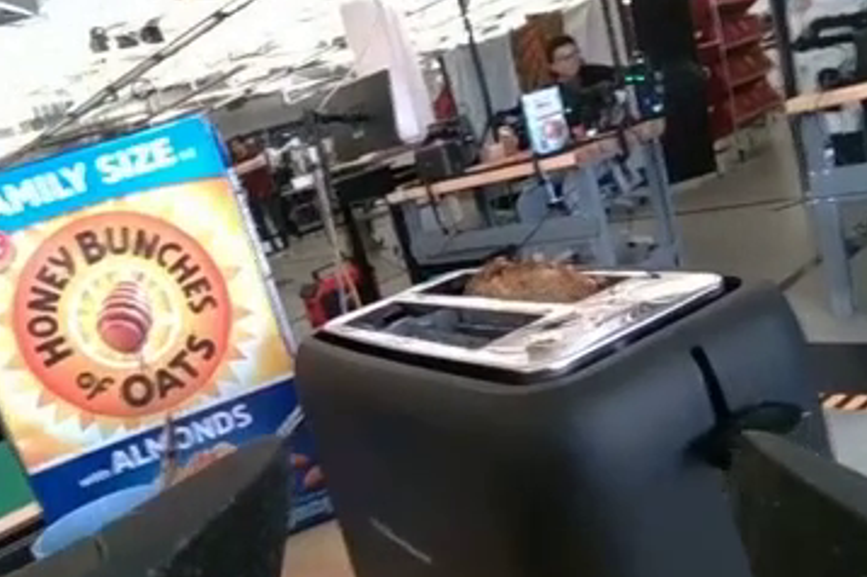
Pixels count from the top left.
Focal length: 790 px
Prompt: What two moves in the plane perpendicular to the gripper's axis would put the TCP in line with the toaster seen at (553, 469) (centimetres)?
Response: right by 2.8 and down by 6.6

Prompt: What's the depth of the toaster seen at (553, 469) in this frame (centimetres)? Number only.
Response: 24.4

